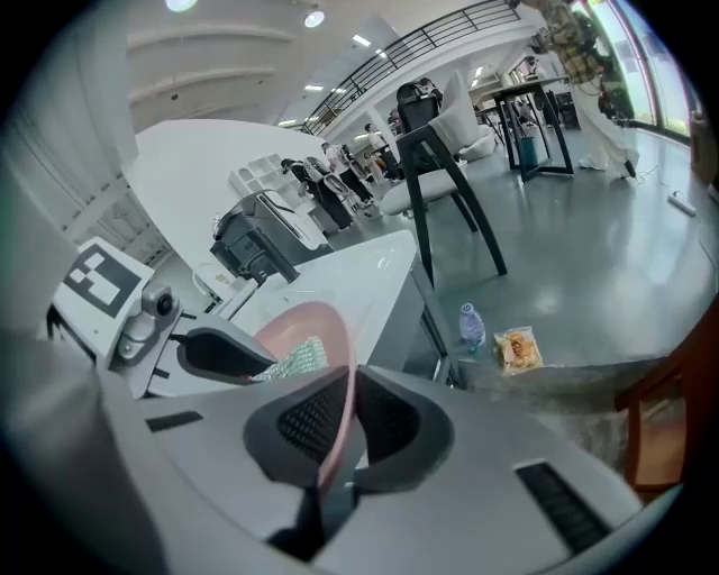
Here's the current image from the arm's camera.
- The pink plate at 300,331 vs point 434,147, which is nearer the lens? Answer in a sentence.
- Weighing the pink plate at 300,331 against point 434,147 for camera distance, the nearer is the pink plate at 300,331.
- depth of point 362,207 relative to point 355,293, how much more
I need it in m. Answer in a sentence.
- Compared with point 355,293, point 362,207 is farther from the lens by 3.084 m.
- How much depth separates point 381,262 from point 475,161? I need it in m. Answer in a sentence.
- The depth gap between point 381,262 and the farther point 475,161 is 1.752 m.
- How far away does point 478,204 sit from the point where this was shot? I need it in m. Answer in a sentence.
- The distance from the camera to point 478,204 is 0.461 m.
